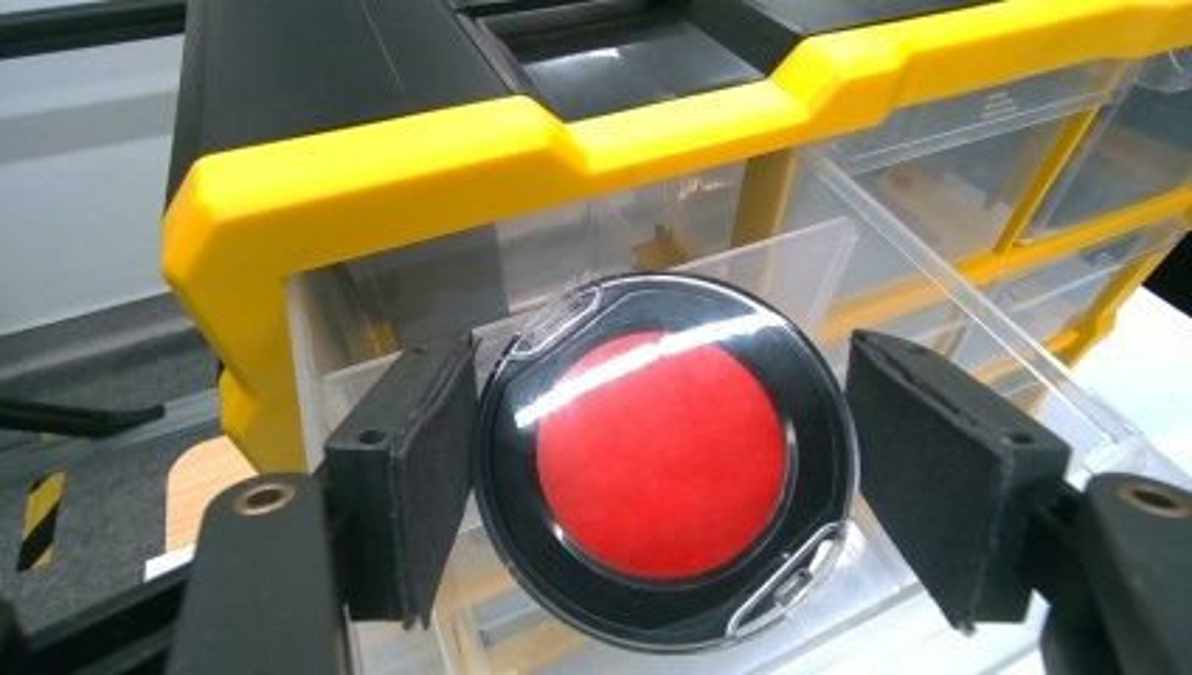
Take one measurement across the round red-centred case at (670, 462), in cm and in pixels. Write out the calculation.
Real size ≈ 5.1 cm
Edges: (479, 462), (856, 462)
Apparent size = 856 - 479 = 377 px
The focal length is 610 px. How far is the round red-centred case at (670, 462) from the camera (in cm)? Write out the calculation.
Depth = focal length * real size / apparent size = 610 * 5.1 / 377 = 8.3 cm
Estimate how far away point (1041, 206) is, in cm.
23.0
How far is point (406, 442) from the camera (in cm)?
6.8
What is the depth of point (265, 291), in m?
0.109
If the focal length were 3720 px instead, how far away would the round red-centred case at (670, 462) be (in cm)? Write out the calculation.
Depth = focal length * real size / apparent size = 3720 * 5.1 / 377 = 50.3 cm
